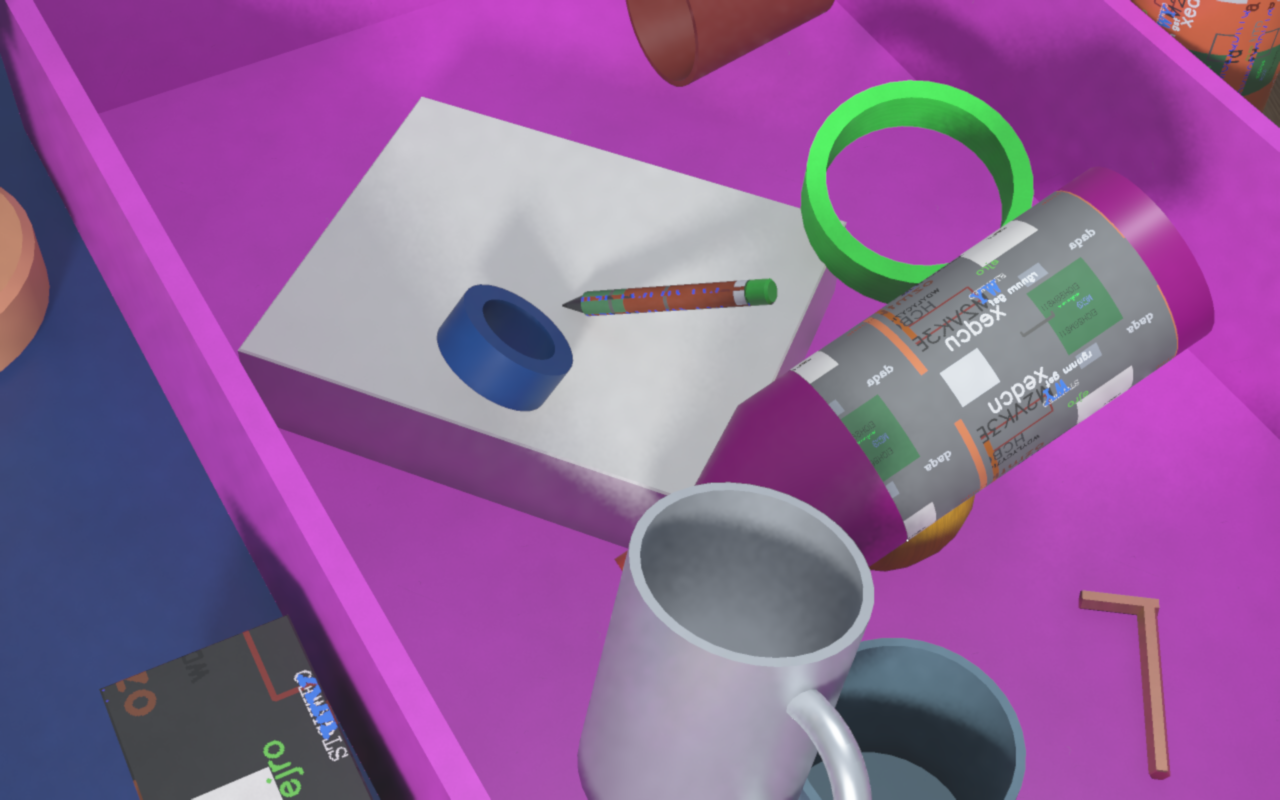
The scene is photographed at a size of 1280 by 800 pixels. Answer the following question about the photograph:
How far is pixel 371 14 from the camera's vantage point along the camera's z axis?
2.862ft

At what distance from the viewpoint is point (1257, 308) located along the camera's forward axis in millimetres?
709

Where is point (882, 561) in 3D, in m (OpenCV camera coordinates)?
(0.089, 0.059, 0.644)

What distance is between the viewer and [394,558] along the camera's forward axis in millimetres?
675

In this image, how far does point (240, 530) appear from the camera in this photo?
0.676m

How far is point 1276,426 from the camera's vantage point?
726 mm

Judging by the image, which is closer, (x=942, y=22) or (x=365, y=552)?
(x=365, y=552)

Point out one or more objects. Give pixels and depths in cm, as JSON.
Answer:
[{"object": "box", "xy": [548, 250], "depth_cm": 72.1}]

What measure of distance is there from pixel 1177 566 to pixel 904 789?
0.502ft

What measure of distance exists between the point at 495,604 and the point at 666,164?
252mm

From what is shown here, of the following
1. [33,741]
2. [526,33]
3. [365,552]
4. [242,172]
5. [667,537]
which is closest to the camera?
[667,537]

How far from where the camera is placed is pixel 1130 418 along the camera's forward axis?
732mm

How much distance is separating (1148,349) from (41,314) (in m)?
0.452

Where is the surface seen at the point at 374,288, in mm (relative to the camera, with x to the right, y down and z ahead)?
(-106, -45, 704)

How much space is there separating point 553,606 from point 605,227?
16.5 cm

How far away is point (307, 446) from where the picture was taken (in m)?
0.708

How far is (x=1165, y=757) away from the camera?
62.4 cm

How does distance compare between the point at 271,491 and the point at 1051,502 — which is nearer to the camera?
the point at 271,491
